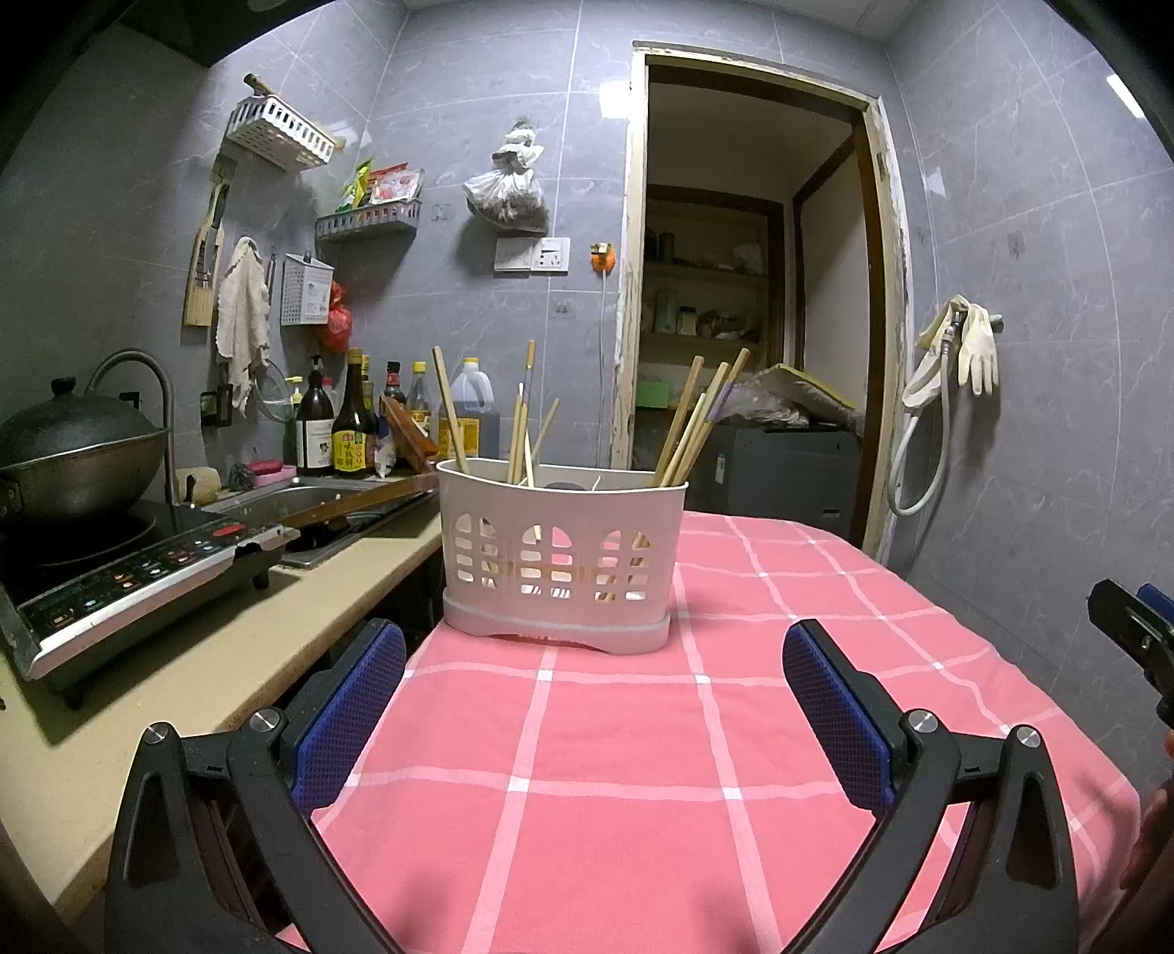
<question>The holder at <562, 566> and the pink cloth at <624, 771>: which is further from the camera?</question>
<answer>The holder.</answer>
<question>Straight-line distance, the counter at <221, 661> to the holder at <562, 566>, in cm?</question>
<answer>26.6 cm.</answer>
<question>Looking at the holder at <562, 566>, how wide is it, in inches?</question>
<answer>6.9 in.</answer>
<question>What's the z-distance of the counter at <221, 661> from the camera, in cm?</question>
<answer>22.2 cm.</answer>
